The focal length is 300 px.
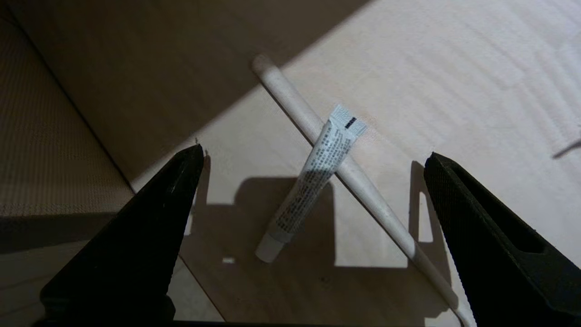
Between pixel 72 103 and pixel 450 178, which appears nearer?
pixel 450 178

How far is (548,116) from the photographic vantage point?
0.462 ft

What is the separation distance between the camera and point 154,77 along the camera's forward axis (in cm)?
14.7

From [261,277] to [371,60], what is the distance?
118mm

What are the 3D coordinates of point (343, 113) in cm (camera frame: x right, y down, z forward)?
(2.6, -2.7, 14.2)

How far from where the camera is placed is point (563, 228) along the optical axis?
135mm

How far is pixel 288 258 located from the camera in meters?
0.14

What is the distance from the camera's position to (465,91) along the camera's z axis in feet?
0.47

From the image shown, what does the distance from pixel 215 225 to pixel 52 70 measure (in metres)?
0.12

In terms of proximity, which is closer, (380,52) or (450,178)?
(450,178)

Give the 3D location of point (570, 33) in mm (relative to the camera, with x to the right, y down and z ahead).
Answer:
(140, -68, 145)

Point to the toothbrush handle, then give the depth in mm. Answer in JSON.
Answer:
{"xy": [363, 186], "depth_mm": 137}

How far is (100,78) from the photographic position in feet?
0.49

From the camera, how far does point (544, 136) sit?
140mm

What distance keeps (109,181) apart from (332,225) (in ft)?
0.35

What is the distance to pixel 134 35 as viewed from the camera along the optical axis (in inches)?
5.92

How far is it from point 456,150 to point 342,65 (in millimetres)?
68

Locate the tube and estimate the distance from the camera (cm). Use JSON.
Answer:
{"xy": [313, 181], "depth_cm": 13.5}
